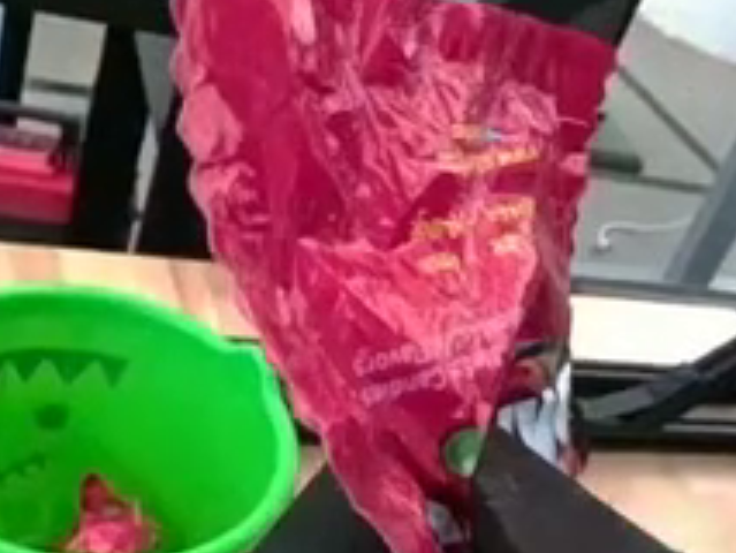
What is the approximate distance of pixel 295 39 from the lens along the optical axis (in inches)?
3.49

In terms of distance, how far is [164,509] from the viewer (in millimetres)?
521

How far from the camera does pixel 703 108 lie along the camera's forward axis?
3882mm

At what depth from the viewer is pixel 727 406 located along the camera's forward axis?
0.81m

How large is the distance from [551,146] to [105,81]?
1.35 meters

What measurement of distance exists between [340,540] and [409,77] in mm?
38

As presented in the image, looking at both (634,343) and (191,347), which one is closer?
(191,347)

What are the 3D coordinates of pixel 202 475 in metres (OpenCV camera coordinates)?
(-0.075, 0.090, 0.504)

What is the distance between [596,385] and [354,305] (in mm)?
710

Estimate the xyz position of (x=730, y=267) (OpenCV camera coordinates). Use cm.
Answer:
(95.5, -2.2, 298.6)

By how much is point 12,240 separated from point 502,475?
5.365ft

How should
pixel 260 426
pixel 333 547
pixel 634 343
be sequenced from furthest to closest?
pixel 634 343 > pixel 260 426 > pixel 333 547

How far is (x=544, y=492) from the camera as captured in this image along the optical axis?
8.9 centimetres

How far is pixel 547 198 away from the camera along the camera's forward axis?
101 millimetres

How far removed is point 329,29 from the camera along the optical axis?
90 mm

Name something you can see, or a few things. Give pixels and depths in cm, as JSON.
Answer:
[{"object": "packet", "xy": [395, 236], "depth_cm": 9.1}]

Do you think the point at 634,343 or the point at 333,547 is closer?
the point at 333,547

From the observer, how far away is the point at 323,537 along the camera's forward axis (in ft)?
0.26
